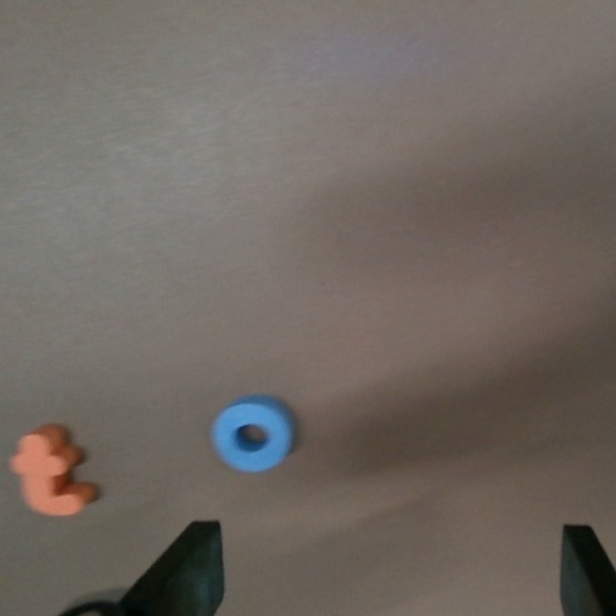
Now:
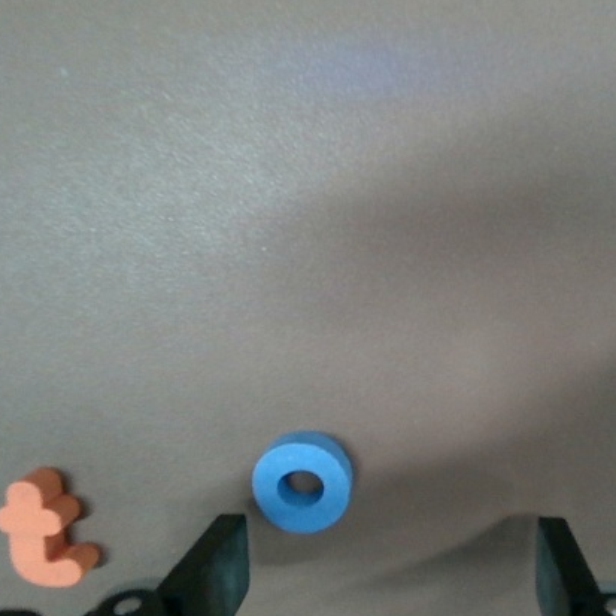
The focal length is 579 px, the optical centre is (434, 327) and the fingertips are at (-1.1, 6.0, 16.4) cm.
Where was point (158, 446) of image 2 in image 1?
[141, 407]
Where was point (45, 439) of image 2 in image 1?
[50, 402]
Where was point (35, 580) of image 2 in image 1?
[41, 511]
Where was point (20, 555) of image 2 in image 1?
[29, 491]
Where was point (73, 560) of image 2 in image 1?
[73, 495]
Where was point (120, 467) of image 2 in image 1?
[110, 423]
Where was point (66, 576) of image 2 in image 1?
[67, 507]
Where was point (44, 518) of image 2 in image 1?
[49, 463]
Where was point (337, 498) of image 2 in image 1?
[281, 445]
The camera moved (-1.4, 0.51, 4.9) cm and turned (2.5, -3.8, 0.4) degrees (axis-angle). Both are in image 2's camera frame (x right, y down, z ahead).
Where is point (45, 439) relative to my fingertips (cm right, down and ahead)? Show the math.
Match in image 1: (50, 402)
Lens distortion: small
Without the rotation = (50, 402) rotated by (-2.5, 3.8, -0.4) degrees = (101, 427)
Disparity in x = 101 − 45 = 56 px
Pixels from centre = 101 − 434 = -333 px
Depth = (focal length × move right − pixels from centre × move ahead) ÷ disparity = (579 × (-1.4) − (-333) × 4.9) ÷ 56 = (-810.6 − (-1631.7)) ÷ 56 = 821.1 ÷ 56 = 14.7 cm
Right of the camera = (x − centre x) × depth ÷ focal length = (45 − 434) × 14.7 ÷ 579 = -9.9 cm
Down from the camera = (y − centre y) × depth ÷ focal length = (439 − 327) × 14.7 ÷ 579 = 2.8 cm
Offset = (right, down, depth) − fingertips = (-9.9, 2.8, 14.7) − (-1.1, 6.0, 16.4) = (-8.8, -3.2, -1.7) cm
Between the fingers? no
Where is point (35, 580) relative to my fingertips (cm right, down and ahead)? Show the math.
Match in image 1: (41, 511)
Lens distortion: small
Without the rotation = (41, 511) rotated by (-2.5, 3.8, -0.4) degrees = (91, 533)
Disparity in x = 91 − 35 = 56 px
Pixels from centre = 91 − 434 = -343 px
Depth = (focal length × move right − pixels from centre × move ahead) ÷ disparity = (579 × (-1.4) − (-343) × 4.9) ÷ 56 = (-810.6 − (-1680.7)) ÷ 56 = 870.1 ÷ 56 = 15.5 cm
Right of the camera ≈ -10.8 cm
Down from the camera ≈ 6.9 cm
Offset = (right, down, depth) − fingertips = (-10.8, 6.9, 15.5) − (-1.1, 6.0, 16.4) = (-9.7, 0.9, -0.9) cm
Between the fingers? no
